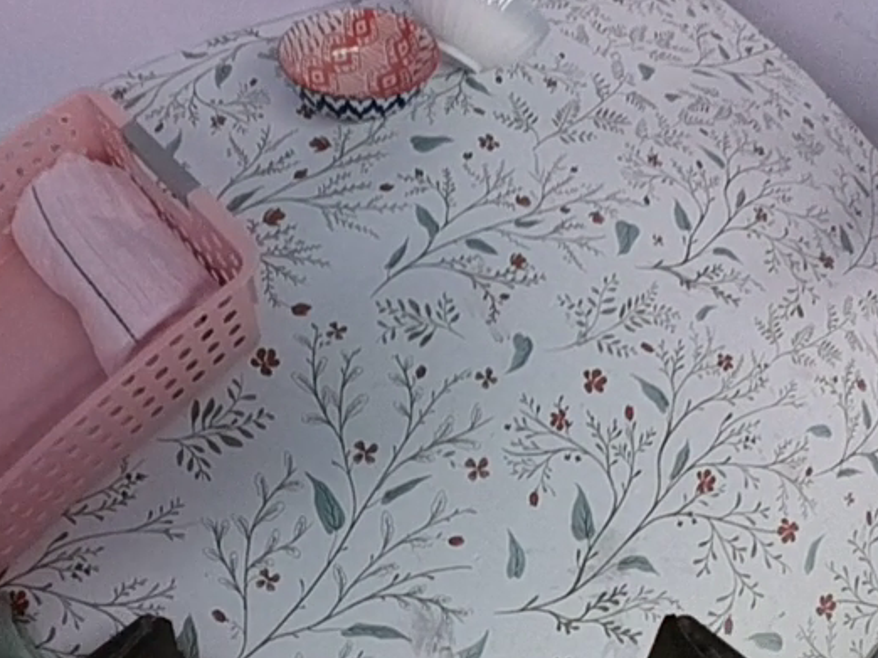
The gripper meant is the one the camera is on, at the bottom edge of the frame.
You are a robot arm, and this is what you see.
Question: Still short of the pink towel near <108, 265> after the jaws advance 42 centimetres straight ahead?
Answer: Nope

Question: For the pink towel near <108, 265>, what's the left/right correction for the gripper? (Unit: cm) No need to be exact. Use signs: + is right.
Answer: -16

